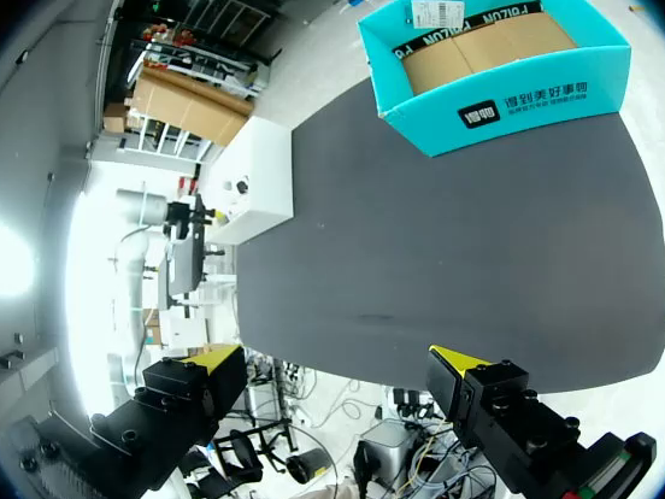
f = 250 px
| the point at [251, 66] distance from viewpoint | 9.5 feet |
| the point at [529, 256] camera depth | 0.9 feet |
| the point at [359, 428] range from camera | 4.4 feet |
| straight-line distance the point at [359, 428] to the point at [335, 445] | 1.1 feet |
